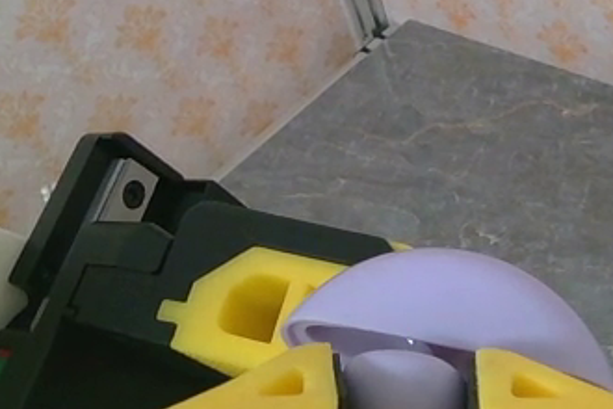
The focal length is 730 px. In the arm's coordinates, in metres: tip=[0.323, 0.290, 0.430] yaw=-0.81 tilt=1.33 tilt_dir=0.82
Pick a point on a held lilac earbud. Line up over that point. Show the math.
Held lilac earbud: at (411, 408)
Where the gripper would land: (417, 386)
Error right in the image ≈ 0.000 m
Error up in the image ≈ -0.004 m
Image right, in the arm's axes = (cos(yaw), sin(yaw)) = (cos(-0.81), sin(-0.81)) = (0.689, -0.724)
Image up, in the arm's axes = (-sin(yaw), cos(yaw)) = (0.724, 0.689)
Move = error right × image right + error up × image up = 0.000 × (0.689, -0.724) + (-0.004) × (0.724, 0.689) = (-0.003, -0.003) m
New position = tip + move = (0.323, 0.290) + (-0.003, -0.003) = (0.320, 0.287) m
Length of the move = √((-0.003)² + (-0.003)²) = 0.004 m
Lined up before moving (within 0.02 m)? 0.004 < 0.02, so yes
